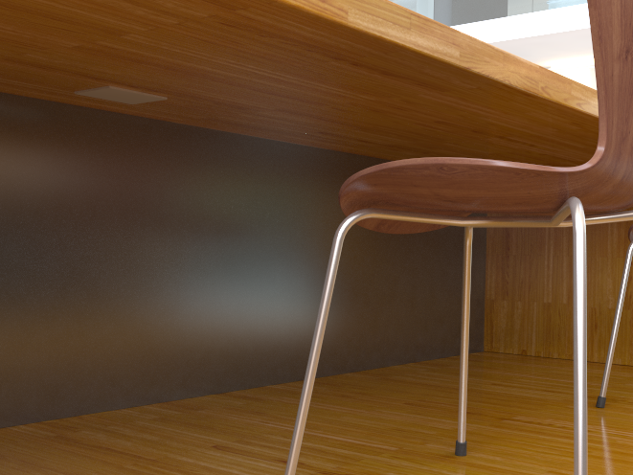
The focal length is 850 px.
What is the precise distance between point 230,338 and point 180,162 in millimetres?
393

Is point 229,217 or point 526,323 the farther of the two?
point 526,323

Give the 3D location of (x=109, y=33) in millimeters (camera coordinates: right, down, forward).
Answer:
(-244, -240, 1020)

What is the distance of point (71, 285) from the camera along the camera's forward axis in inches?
60.1

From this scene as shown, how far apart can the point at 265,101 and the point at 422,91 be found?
0.91ft

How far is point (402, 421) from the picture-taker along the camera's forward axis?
1530mm

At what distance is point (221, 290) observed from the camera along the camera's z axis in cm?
181

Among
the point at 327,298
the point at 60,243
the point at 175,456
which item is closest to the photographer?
the point at 327,298

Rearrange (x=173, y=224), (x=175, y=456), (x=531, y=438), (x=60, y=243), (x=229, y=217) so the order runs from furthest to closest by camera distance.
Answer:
(x=229, y=217), (x=173, y=224), (x=60, y=243), (x=531, y=438), (x=175, y=456)

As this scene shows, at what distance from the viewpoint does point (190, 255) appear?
174 centimetres

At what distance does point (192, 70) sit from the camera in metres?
1.21

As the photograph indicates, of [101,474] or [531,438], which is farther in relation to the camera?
[531,438]

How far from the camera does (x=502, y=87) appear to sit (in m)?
1.27

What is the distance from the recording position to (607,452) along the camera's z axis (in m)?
1.31

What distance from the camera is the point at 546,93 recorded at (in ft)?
4.44

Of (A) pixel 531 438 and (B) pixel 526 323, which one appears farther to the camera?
(B) pixel 526 323

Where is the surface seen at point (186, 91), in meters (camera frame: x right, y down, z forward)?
(-0.21, -0.23, 1.37)

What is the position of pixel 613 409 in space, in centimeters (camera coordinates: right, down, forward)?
(60, 35, 169)

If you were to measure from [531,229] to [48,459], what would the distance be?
1767 millimetres

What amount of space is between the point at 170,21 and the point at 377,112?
2.06ft

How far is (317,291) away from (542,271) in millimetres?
861

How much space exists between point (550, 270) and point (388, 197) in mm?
1701

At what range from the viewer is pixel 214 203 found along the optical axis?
1.79 m
